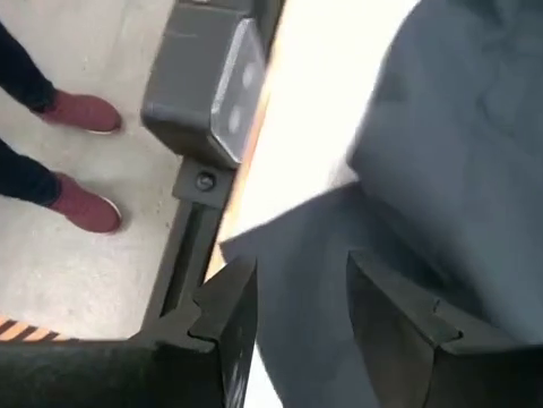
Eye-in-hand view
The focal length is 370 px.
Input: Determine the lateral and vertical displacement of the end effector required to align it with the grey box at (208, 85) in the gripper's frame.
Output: left: 29 millimetres; up: 50 millimetres
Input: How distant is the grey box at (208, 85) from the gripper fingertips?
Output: 65 millimetres
